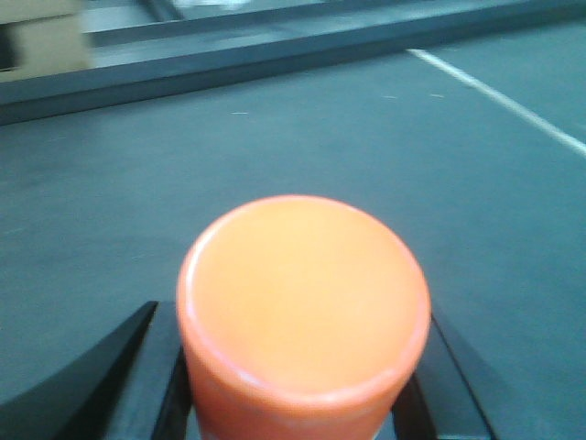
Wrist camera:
**Question:** i need the depth for pixel x=61, y=314
[A] 1684mm
[B] 503mm
[C] 920mm
**Answer:** B

**Question:** Could you tell me how far apart pixel x=61, y=314 and pixel x=150, y=250 really are?
[A] 261mm
[B] 123mm
**Answer:** B

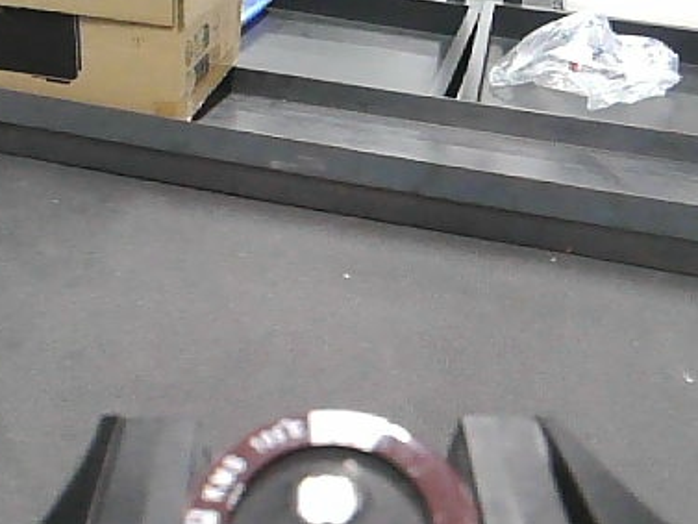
**Question:** i need the depth for pixel x=234, y=423
[A] 1377mm
[B] 310mm
[C] 654mm
**Answer:** C

**Question:** Could you tell me how far apart pixel x=628, y=315 and pixel x=260, y=158 really are?
[A] 763mm
[B] 378mm
**Answer:** B

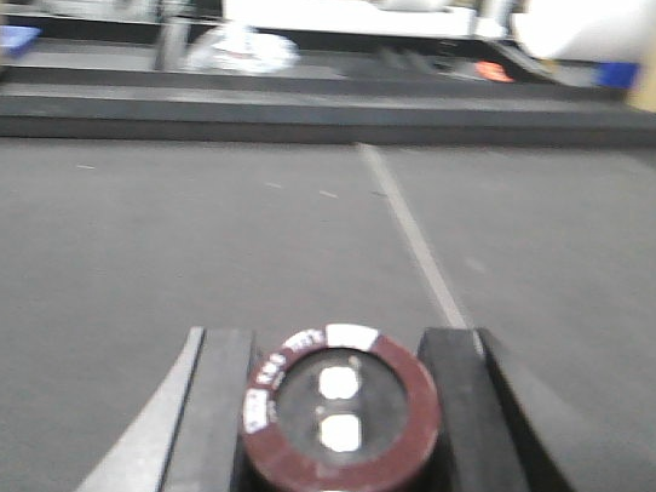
**Question:** i need the depth for pixel x=598, y=343
[A] 702mm
[B] 3080mm
[C] 1470mm
[D] 335mm
**Answer:** A

**Question:** Could you tell me how far apart pixel x=529, y=160 and pixel x=448, y=332 really are?
[A] 1628mm
[B] 1083mm
**Answer:** B

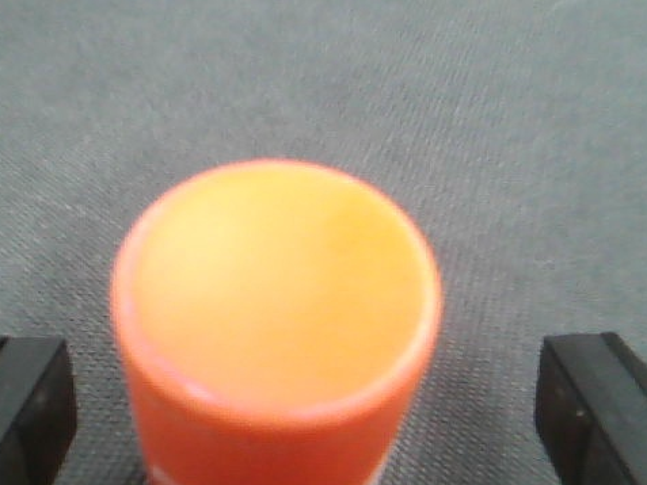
**Question:** i need the depth for pixel x=383, y=317
[A] 77mm
[B] 54mm
**Answer:** A

**Question:** Could you tell me how far apart pixel x=75, y=2 and pixel x=49, y=317 really are?
[A] 406mm
[B] 228mm
[C] 128mm
**Answer:** C

